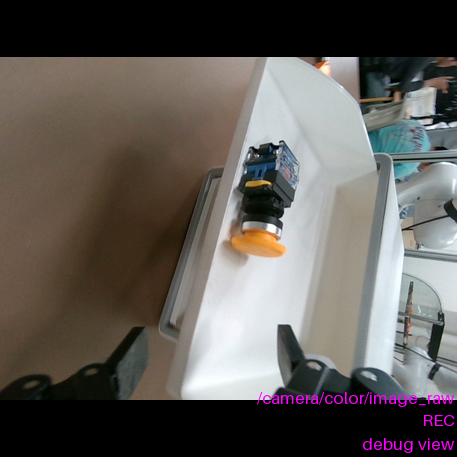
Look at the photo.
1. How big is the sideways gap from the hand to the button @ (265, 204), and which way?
Right by 3.6 centimetres.
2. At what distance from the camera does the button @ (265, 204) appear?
Around 21.0 centimetres.
